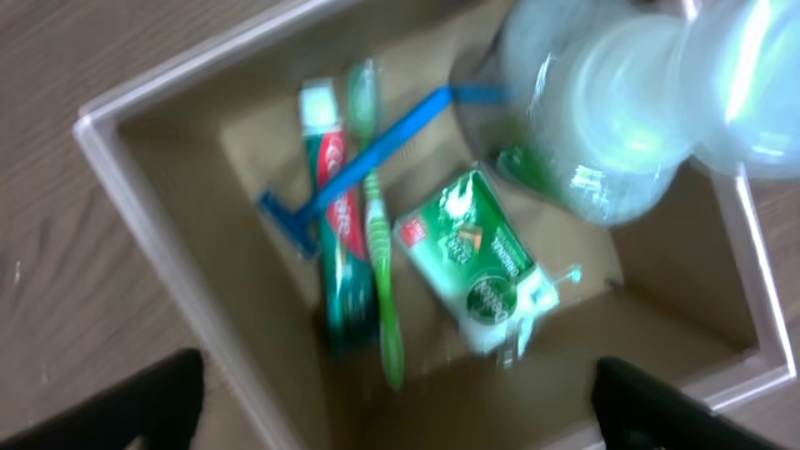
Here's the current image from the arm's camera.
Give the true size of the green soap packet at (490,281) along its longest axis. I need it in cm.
Around 9.2 cm
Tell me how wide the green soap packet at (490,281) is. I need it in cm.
Around 5.2 cm
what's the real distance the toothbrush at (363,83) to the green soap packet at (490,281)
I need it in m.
Around 0.122 m
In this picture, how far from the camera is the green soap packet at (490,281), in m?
Around 0.214 m
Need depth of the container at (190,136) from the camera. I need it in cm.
Around 18.7 cm
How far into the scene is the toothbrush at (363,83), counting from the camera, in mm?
Around 207 mm
